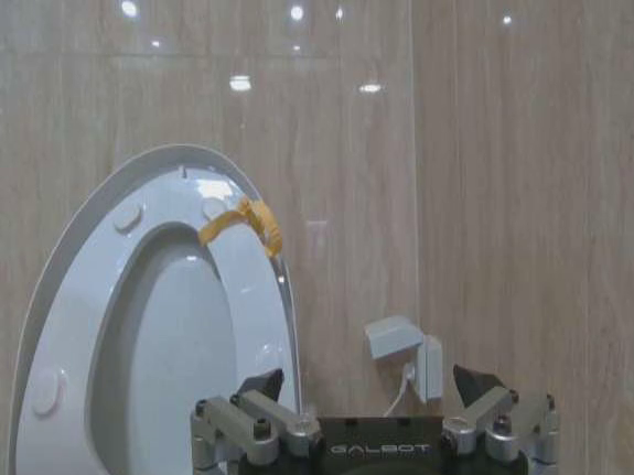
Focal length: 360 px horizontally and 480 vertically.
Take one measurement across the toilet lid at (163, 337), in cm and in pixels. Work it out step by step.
Physical size: about 37.2 cm
Opposite edges: (22, 337), (294, 337)
Apparent size = 294 - 22 = 272 px
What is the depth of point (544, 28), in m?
0.427
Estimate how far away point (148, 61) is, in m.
0.813
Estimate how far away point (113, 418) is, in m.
0.531
